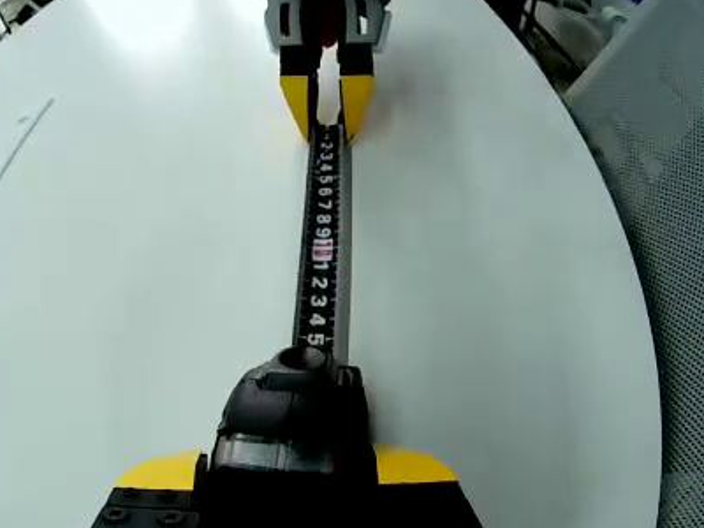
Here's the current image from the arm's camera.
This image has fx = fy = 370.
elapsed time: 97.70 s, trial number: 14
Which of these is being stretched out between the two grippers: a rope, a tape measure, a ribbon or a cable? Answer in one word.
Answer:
Tape
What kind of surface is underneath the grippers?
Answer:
They are above a smooth white tabletop with a curved edge.
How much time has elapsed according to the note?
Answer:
The elapsed time is 97.70 s.
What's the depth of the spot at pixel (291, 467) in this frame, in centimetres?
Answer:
It's roughly 7.8 centimeters from the lens.
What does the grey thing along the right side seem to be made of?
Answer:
It seems to be made of a mesh-like material with many tiny holes.
